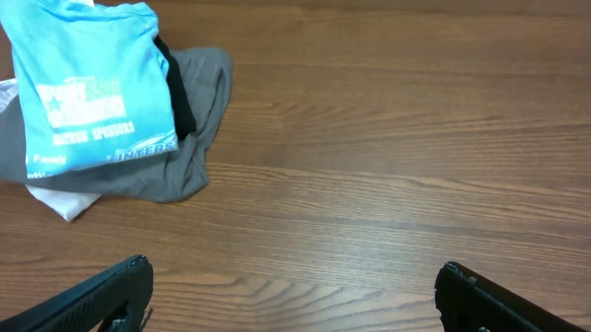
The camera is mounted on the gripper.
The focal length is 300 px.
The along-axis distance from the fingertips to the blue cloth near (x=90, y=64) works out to 0.30 meters.
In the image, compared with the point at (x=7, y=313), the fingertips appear higher.
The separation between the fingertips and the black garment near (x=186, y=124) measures 0.37 meters.
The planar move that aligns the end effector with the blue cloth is 0.25 meters to the left and 0.03 meters up.
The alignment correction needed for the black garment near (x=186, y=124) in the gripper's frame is 0.16 meters to the left and 0.06 meters down.
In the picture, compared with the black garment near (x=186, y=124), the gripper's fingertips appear lower.
